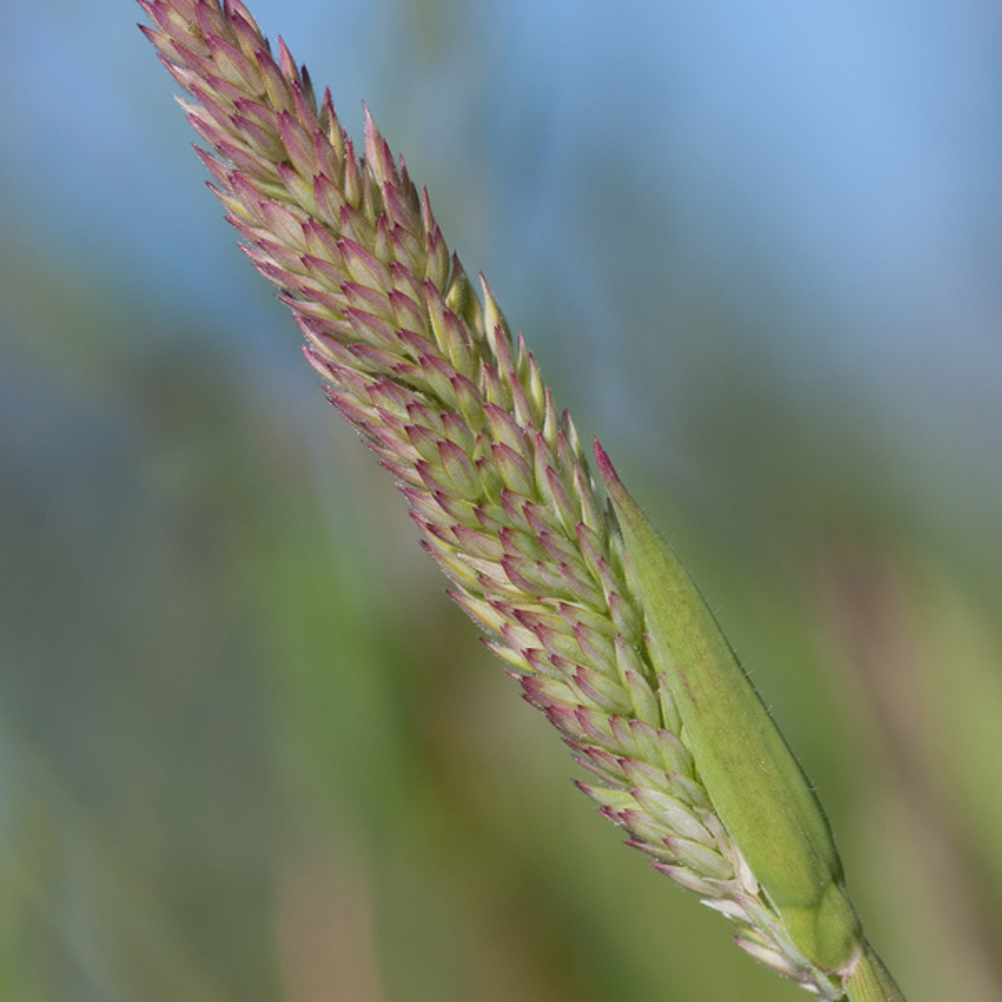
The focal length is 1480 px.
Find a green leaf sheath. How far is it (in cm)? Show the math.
Pixel: (737, 747)
Edge pixels: (597, 446), (847, 967)
Size in pixels = √((847 - 597)² + (967 - 446)²) = 578 px
Actual size ≈ 3.8 cm
Distance = focal length × actual size / size in pixels = 1480 × 3.8 / 578 = 9.7 cm
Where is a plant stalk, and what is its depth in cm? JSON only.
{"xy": [872, 981], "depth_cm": 9.5}
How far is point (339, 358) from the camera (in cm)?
10.5
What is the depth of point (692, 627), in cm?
9.8
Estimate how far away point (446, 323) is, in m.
0.10
